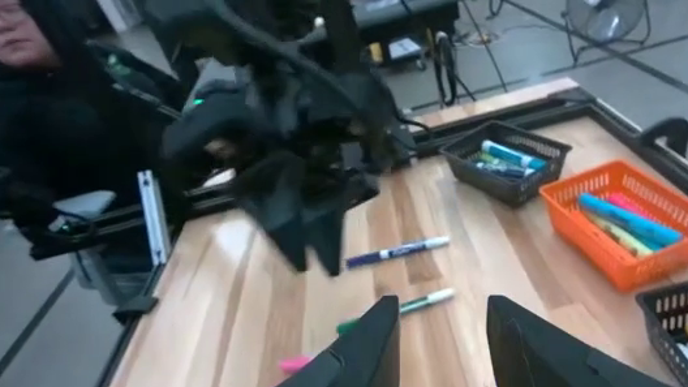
Before I pick it up, is the orange basket at pixel (614, 177) wider than 30 centimetres? Yes or no?
=> No.
